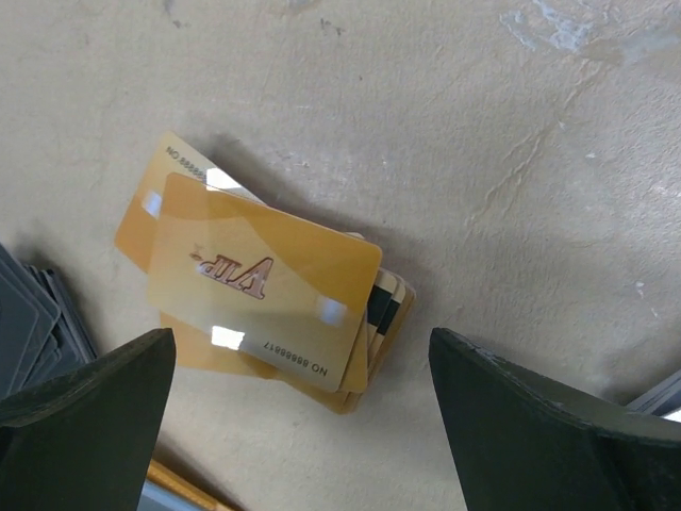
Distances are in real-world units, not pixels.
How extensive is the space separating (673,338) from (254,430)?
155 mm

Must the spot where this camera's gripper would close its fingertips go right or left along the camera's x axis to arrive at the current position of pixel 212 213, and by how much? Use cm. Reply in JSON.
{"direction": "left", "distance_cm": 3.3}

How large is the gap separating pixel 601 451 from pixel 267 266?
0.114 meters

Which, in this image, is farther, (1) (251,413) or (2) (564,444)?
(1) (251,413)

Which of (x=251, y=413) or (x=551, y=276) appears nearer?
(x=551, y=276)

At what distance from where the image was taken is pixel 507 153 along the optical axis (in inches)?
5.88

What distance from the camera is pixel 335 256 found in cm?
15.0

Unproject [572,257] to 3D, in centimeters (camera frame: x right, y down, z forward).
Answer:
(7.1, 0.1, 14.8)

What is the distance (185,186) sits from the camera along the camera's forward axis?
0.164 m

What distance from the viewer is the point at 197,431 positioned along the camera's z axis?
0.208 metres

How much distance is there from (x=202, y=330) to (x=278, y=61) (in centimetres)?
10.4

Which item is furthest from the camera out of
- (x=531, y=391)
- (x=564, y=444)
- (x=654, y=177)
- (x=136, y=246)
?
(x=136, y=246)

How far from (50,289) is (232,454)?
116 millimetres

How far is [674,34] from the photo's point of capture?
0.433 ft

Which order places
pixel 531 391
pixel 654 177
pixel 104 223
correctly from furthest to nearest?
pixel 104 223 > pixel 654 177 > pixel 531 391

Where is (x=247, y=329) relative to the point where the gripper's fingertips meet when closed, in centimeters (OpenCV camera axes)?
(-2.1, -0.1, 1.8)

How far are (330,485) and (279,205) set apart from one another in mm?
116

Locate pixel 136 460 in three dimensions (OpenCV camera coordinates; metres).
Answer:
(-0.051, 0.051, 0.110)

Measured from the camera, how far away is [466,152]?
0.153 metres

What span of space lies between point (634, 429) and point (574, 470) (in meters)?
0.011

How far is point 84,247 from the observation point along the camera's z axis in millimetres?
213

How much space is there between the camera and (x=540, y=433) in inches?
3.14

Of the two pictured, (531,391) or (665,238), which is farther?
(665,238)

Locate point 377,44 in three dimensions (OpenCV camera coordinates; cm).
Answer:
(1.2, -7.1, 15.7)

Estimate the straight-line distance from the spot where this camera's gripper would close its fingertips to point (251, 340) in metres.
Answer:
0.027

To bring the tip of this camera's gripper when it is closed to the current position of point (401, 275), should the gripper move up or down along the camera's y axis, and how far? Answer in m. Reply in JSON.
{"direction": "up", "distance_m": 0.021}

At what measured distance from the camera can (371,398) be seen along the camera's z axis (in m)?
0.177
